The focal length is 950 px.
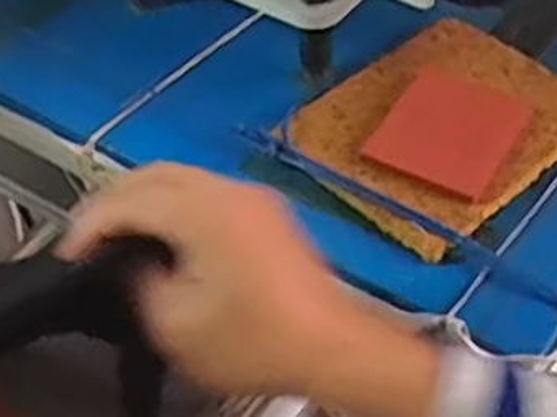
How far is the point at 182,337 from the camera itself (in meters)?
0.401

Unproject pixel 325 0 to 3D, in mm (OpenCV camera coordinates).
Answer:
(31, -134, 617)

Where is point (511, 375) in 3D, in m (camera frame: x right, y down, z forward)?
(0.101, 0.072, 0.401)

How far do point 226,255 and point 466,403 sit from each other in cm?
11.7

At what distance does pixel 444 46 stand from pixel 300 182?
158 mm

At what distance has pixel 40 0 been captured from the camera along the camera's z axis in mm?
744

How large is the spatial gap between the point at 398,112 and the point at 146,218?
0.821 feet

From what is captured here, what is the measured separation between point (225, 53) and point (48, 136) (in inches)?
5.19

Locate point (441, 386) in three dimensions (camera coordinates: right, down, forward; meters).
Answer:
(0.069, 0.075, 0.396)

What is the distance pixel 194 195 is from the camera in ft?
1.385

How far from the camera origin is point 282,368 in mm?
398

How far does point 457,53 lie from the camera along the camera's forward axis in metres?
0.661

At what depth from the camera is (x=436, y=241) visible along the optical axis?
55.1 cm

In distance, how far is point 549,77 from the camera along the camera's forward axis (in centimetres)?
63.6

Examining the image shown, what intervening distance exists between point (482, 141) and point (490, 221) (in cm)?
5.5

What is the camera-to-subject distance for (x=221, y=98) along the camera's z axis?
642 millimetres

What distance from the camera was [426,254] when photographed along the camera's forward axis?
552 millimetres
